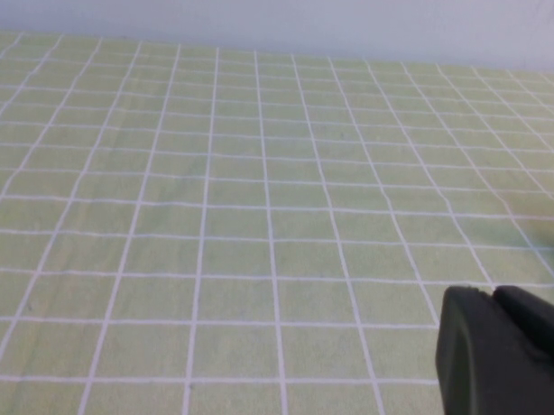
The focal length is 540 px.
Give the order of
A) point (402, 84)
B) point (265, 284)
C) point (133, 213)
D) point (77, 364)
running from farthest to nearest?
point (402, 84)
point (133, 213)
point (265, 284)
point (77, 364)

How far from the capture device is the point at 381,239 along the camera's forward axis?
0.415 metres

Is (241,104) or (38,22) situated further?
(38,22)

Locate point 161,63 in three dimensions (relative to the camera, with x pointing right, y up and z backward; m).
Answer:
(-0.151, 0.188, -0.715)

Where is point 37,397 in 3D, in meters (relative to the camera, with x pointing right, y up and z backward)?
(-0.122, -0.097, -0.279)

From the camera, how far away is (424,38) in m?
0.775

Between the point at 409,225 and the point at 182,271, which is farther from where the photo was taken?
the point at 409,225

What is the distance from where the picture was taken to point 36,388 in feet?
0.931

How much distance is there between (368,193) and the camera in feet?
1.550

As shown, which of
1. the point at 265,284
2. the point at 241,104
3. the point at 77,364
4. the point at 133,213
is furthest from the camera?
the point at 241,104

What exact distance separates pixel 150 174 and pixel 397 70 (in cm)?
42.4

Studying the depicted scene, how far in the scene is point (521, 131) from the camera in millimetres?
608

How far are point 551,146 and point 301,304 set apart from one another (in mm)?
379

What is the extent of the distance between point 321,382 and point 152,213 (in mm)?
199

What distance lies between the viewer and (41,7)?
75.5 cm

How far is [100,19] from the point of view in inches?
30.04

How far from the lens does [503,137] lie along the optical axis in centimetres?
59.1

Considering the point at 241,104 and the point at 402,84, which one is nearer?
the point at 241,104

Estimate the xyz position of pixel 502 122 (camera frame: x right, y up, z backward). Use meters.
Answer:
(0.256, 0.097, -0.625)

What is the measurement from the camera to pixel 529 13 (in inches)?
29.72

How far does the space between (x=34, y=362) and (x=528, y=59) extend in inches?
29.81

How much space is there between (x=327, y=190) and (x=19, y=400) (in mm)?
284

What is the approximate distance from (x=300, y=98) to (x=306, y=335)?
38.2 centimetres
